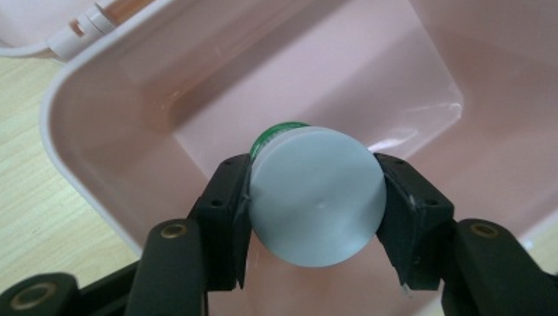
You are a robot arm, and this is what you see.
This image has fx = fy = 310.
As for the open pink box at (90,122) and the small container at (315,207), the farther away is the open pink box.
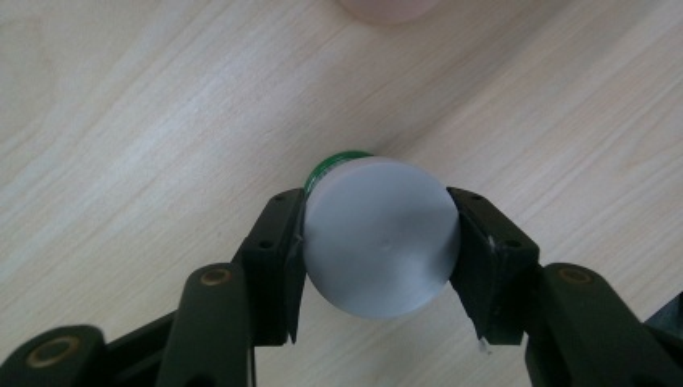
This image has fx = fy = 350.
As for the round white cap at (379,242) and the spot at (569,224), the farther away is the spot at (569,224).
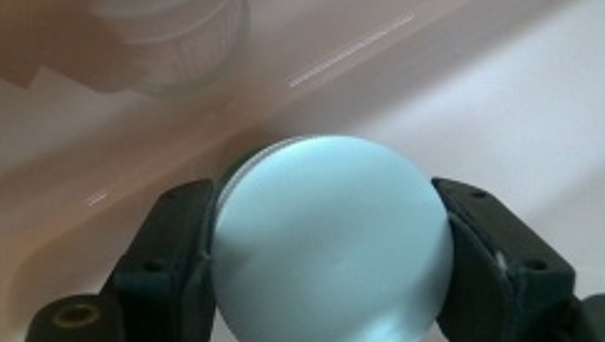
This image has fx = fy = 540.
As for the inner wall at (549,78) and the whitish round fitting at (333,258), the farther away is the inner wall.
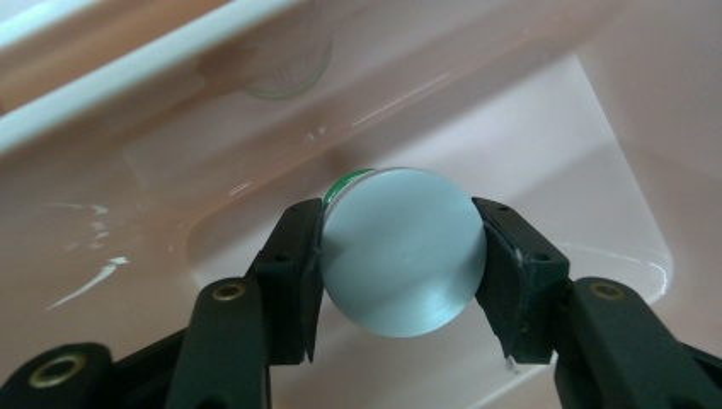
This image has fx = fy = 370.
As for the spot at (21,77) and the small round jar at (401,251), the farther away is the spot at (21,77).
